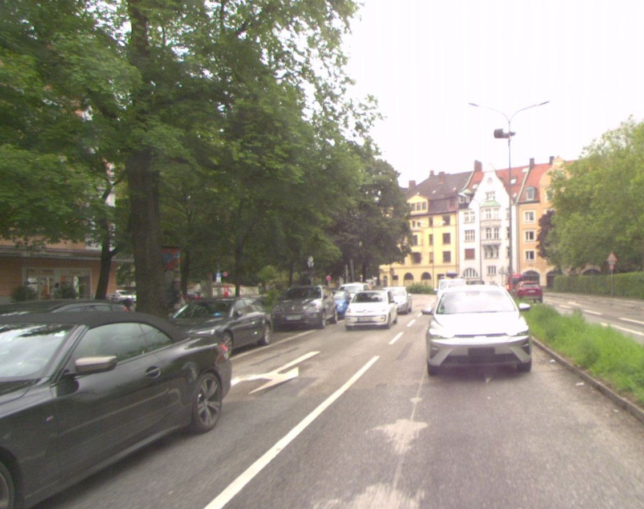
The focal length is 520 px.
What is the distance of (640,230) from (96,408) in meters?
46.9

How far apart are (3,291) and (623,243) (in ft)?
145

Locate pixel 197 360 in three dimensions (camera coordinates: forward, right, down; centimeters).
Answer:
(625, -128, 120)

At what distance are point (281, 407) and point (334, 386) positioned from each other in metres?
1.47

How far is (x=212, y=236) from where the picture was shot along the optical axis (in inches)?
1125

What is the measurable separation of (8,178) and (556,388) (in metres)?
13.3

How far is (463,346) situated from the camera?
25.1 ft

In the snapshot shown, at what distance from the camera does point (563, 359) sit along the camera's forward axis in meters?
8.97

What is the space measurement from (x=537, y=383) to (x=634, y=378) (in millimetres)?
2180

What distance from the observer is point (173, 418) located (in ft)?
18.2

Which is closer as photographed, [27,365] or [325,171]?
[27,365]

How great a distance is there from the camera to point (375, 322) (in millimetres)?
18483

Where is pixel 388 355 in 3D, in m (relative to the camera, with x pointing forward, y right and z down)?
(12.20, 1.66, 2.39)

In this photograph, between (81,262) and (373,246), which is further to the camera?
(373,246)

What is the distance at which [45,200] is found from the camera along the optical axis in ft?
47.5

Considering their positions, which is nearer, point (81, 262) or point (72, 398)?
point (72, 398)

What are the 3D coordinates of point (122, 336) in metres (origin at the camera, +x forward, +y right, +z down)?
(5.46, -1.75, 0.78)

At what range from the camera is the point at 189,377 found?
5873mm

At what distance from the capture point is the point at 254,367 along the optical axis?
1206 cm

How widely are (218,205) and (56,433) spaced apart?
89.0 ft

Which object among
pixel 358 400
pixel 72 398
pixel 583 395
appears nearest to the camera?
pixel 72 398

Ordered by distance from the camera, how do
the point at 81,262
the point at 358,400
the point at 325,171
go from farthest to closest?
1. the point at 81,262
2. the point at 325,171
3. the point at 358,400

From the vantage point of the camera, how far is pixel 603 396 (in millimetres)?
6120
